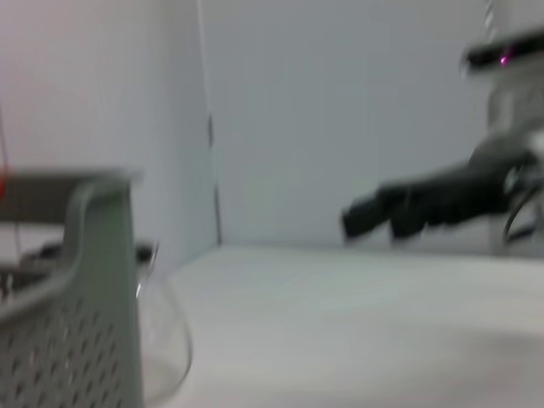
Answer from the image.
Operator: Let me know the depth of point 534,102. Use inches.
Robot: I'd say 17.7 in.
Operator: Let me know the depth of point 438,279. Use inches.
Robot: I'd say 28.0 in.
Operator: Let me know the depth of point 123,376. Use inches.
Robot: I'd say 11.8 in.
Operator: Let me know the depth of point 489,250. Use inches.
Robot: I'd say 31.9 in.
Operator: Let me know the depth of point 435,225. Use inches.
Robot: I'd say 15.3 in.
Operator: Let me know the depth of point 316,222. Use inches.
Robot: I'd say 34.5 in.
